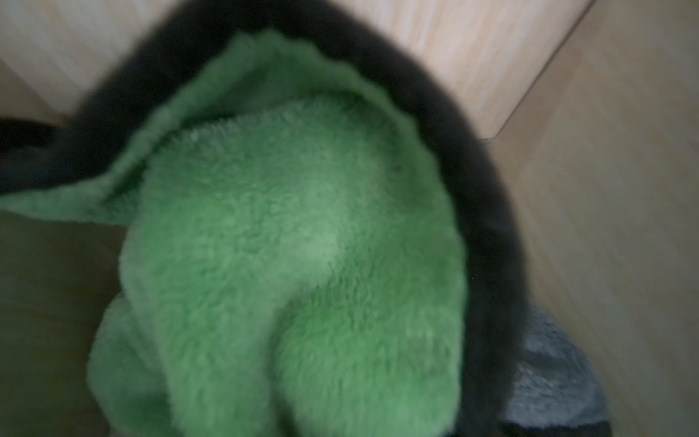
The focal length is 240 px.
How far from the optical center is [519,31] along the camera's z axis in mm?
86

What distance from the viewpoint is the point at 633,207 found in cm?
8.2

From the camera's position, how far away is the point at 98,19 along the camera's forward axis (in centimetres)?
6.8

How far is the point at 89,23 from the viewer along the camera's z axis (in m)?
0.067

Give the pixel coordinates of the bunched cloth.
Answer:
(295, 246)

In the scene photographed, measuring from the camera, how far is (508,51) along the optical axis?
9.1 cm

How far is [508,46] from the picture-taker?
0.090 meters
